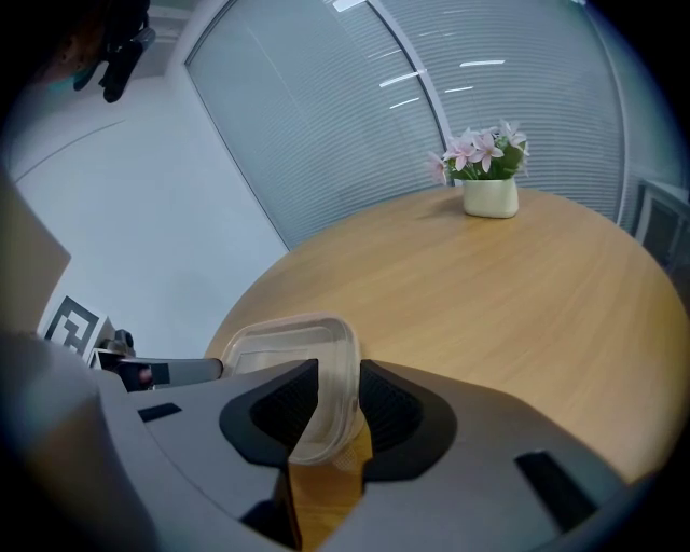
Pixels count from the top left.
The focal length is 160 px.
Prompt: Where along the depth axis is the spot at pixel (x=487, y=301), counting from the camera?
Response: 135 mm

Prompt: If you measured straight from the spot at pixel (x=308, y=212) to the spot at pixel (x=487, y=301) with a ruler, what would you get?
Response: 910 mm

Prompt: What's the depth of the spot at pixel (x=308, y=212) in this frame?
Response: 880 mm

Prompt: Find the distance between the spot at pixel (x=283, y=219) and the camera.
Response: 966 mm

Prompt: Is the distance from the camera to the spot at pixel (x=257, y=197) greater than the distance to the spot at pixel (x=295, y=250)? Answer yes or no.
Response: Yes

